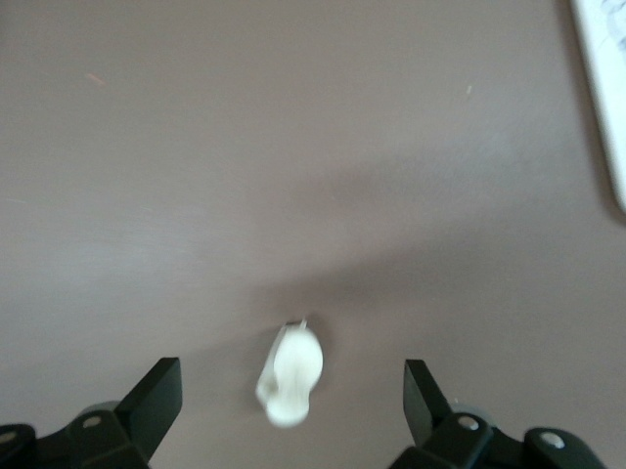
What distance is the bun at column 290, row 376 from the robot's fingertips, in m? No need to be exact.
0.11
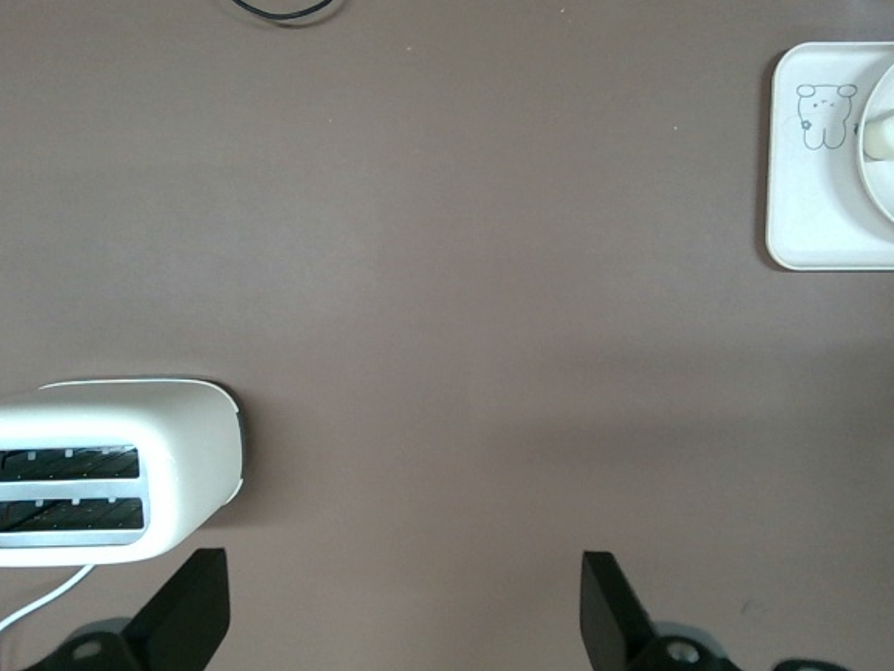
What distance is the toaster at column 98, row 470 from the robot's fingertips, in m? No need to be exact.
0.45
